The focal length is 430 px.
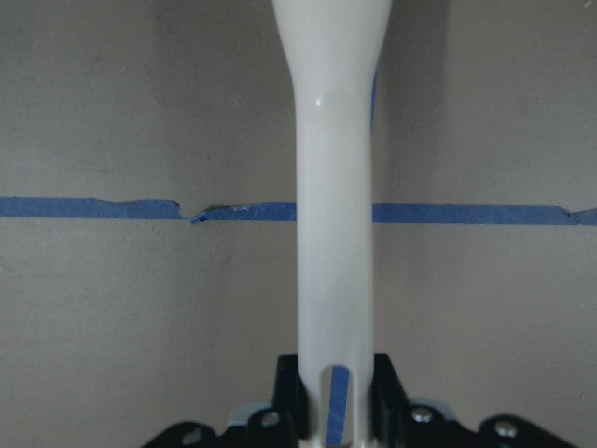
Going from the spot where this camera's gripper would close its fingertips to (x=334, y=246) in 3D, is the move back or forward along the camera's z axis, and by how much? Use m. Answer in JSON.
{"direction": "back", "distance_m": 0.024}

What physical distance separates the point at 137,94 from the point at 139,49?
0.018m

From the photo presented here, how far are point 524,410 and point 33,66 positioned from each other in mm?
313

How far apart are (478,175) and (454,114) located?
3.2 centimetres

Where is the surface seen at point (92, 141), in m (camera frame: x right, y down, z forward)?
(-0.091, -0.037, 0.190)

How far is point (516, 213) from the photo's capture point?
212 millimetres

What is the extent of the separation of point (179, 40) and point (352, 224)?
0.108m

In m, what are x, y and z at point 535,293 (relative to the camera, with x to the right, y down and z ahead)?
(0.126, 0.036, 0.230)

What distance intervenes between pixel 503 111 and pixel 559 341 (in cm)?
13.7

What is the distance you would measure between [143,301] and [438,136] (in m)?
0.164

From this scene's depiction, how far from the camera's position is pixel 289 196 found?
20.3 cm

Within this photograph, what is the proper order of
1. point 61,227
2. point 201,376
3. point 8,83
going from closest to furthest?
point 8,83, point 61,227, point 201,376

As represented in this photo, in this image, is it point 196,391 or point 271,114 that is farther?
point 196,391

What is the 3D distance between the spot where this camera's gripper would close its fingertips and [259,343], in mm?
79

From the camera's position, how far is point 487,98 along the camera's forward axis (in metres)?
0.191

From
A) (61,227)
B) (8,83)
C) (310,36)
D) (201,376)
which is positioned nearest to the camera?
(310,36)

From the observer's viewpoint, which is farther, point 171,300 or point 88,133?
point 171,300

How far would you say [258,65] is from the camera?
18.3cm

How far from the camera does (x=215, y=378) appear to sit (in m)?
0.239

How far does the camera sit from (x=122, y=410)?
24.4cm

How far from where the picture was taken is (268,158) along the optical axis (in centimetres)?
19.7

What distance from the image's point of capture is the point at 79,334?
0.225 m

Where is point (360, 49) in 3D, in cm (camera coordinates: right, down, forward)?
(1.8, -5.3, 13.1)

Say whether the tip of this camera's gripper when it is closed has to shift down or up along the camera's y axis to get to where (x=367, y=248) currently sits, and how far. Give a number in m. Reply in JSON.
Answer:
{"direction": "up", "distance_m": 0.050}

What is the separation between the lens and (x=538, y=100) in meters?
0.193

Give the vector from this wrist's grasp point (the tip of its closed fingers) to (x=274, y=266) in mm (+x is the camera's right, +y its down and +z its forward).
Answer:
(-25, -37, 56)
